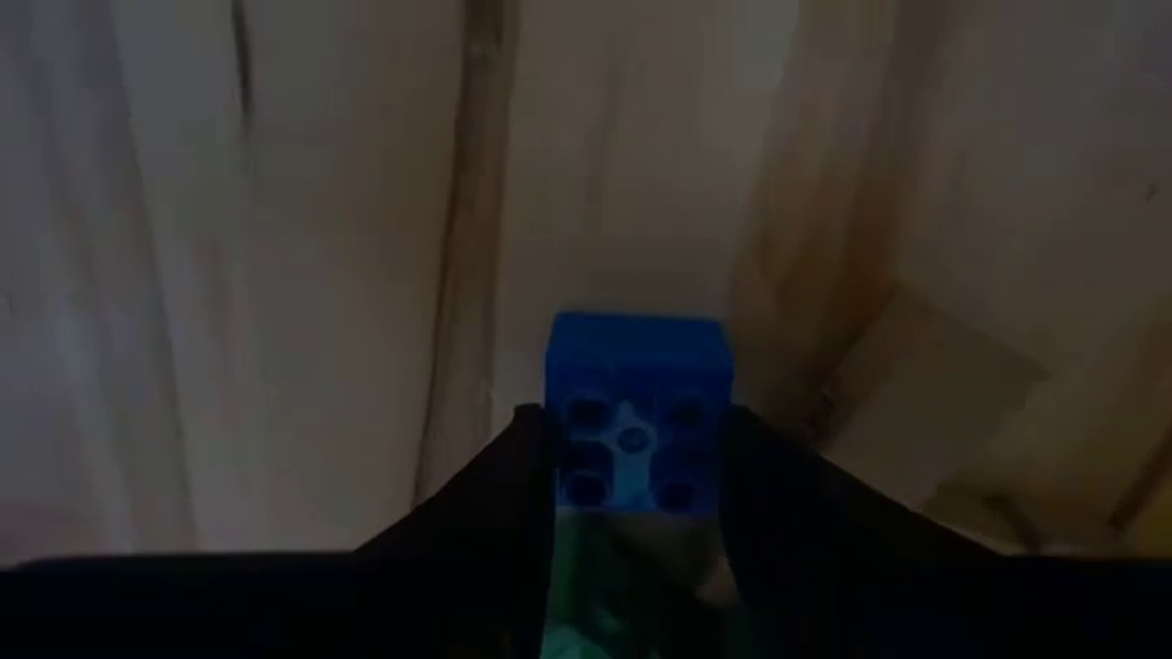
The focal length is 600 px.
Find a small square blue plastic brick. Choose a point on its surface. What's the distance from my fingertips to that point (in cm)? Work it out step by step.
Where the fingertips would meet: pixel (644, 438), depth ~ 11.0 cm
Small square blue plastic brick: pixel (636, 367), depth ~ 9.7 cm
Forward = object depth - fingertip depth = 9.7 - 11.0 = -1.3 cm
Right of the fingertips ~ -0.3 cm
Down from the fingertips ~ -1.4 cm
Distance = sqrt(forward**2 + right**2 + down**2) = sqrt((-1.3)**2 + (-0.3)**2 + (-1.4)**2) = 1.9 cm
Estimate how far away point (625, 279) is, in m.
0.108
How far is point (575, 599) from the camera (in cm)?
11.2
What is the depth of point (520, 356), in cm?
11.6
